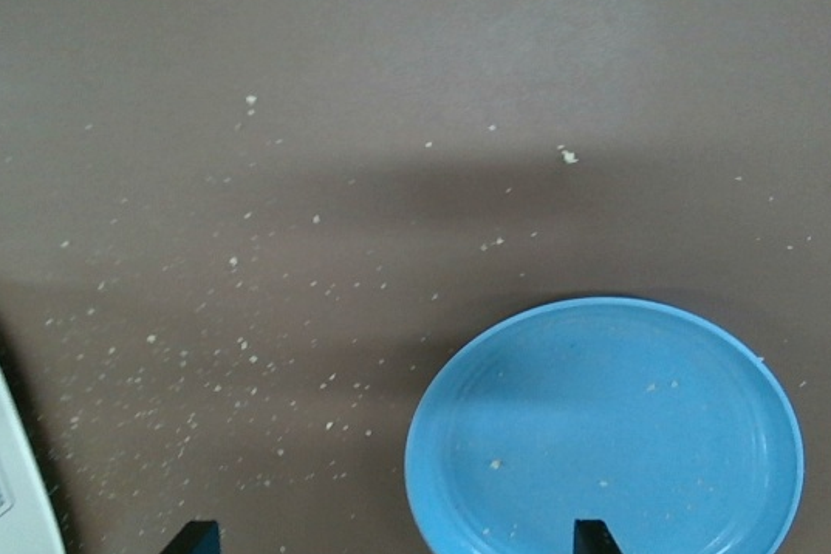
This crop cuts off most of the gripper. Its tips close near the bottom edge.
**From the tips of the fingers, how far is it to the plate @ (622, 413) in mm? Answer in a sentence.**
The gap between the jaw tips and the plate @ (622, 413) is about 183 mm.

